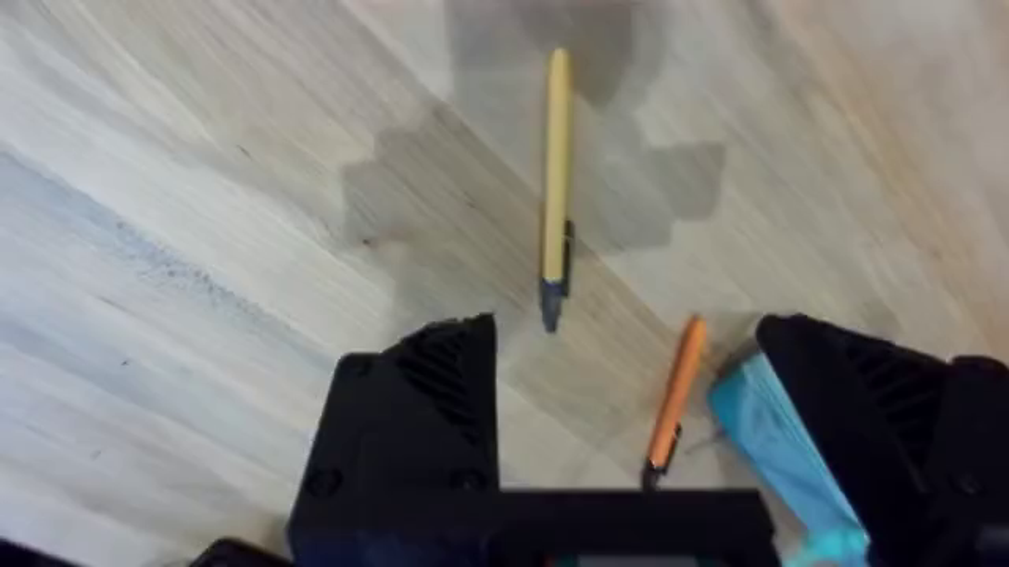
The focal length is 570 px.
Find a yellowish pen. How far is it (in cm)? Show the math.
Pixel: (558, 229)
Endpoints: (554, 331), (564, 50)
Size in pixels = √((564 − 554)² + (331 − 50)²) = 281 px
Actual size ≈ 14.5 cm
Distance from the camera = focal length × actual size / size in pixels = 570 × 14.5 / 281 = 29.4 cm
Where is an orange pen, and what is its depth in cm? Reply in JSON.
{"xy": [667, 430], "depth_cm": 37.2}
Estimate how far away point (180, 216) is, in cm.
26.1
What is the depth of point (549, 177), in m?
0.28
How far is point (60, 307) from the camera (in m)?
0.27
